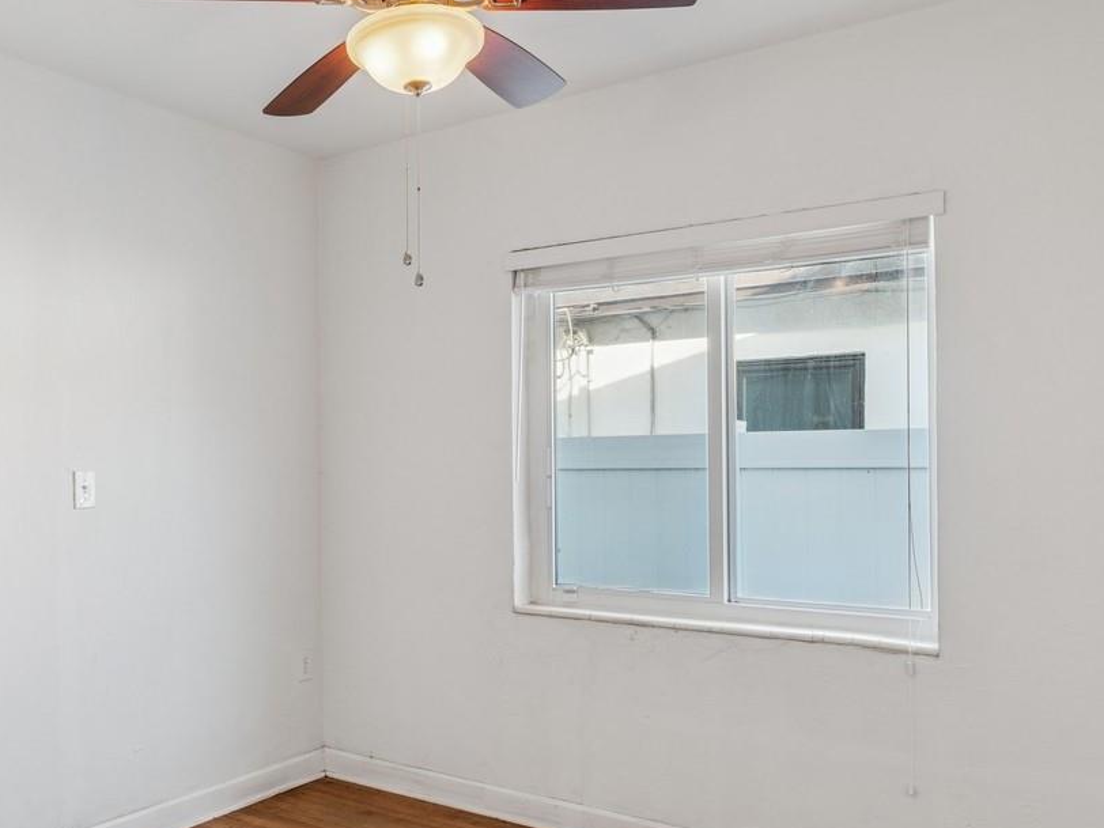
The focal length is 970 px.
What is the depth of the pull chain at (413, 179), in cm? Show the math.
Edges: (412, 96), (413, 287)
True span ≈ 38.5 cm
Span in pixels = √((413 − 412)² + (287 − 96)²) = 191 px
Distance from the camera = focal length × true span / span in pixels = 970 × 38.5 / 191 = 195.5 cm
